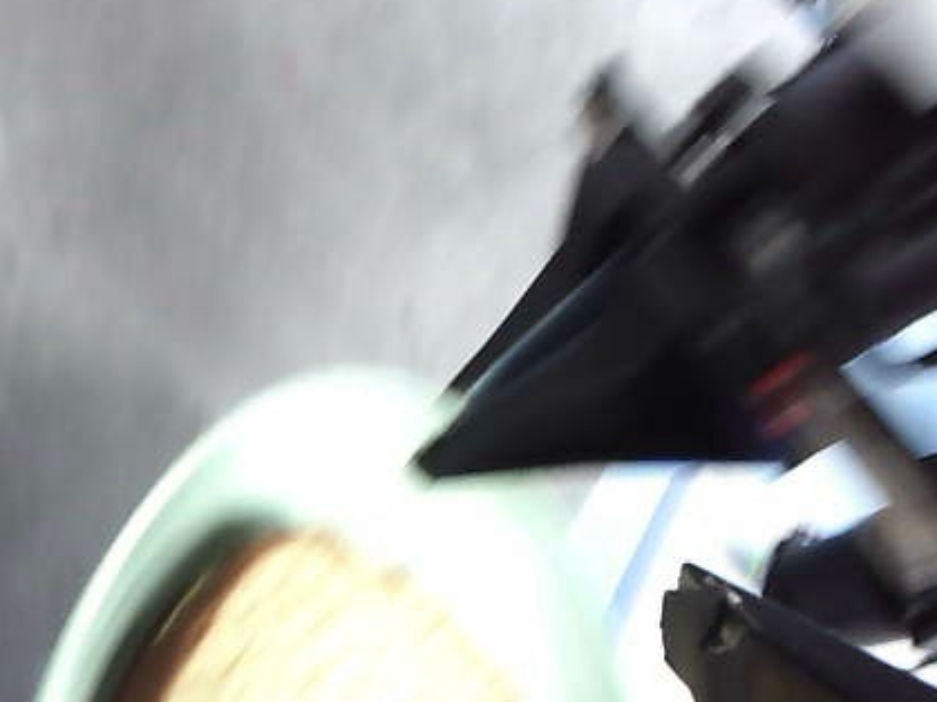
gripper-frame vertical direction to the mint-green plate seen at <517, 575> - Down.
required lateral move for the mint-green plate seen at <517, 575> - Right.
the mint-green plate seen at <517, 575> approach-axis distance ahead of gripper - 10.8cm.
